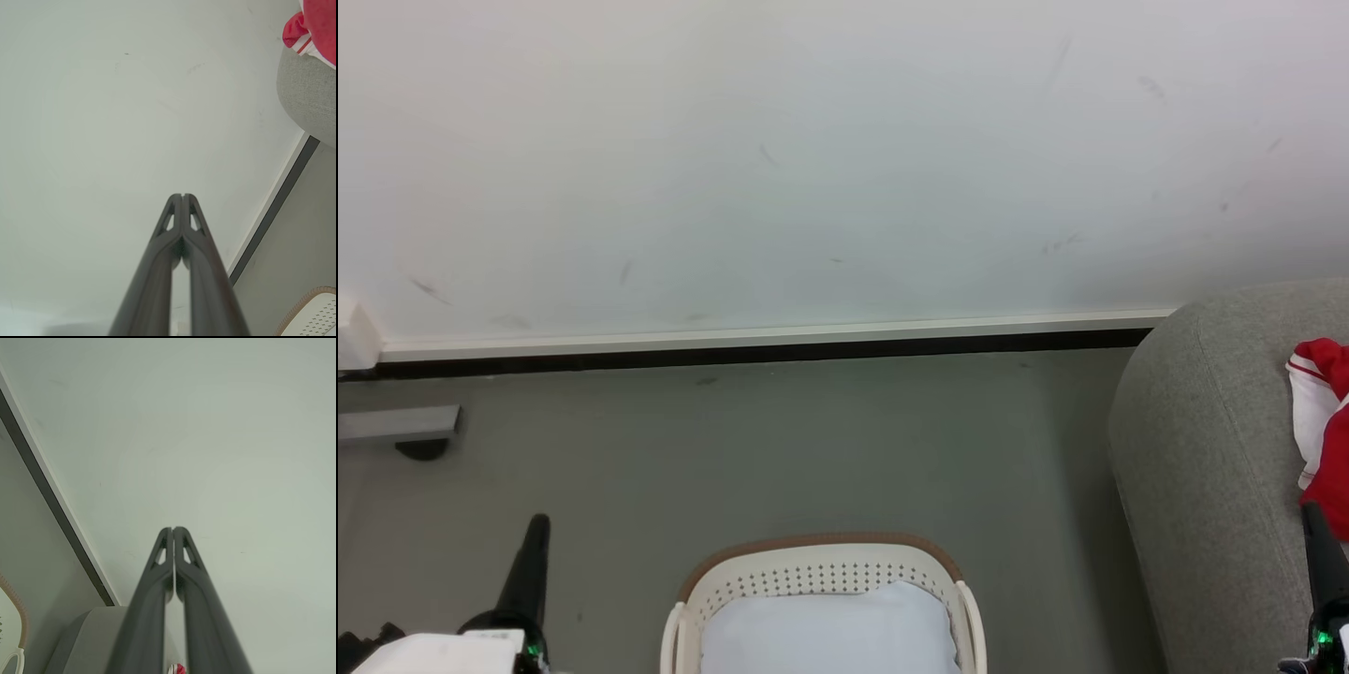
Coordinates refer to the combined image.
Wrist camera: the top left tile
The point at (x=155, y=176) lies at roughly 69.9 centimeters from the camera.
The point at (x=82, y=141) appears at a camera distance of 65.3 centimeters.
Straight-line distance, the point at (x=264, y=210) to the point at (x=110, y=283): 64.8 centimeters.
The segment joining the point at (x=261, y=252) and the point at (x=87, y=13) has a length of 89.3 centimeters.
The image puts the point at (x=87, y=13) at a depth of 54.1 centimeters.
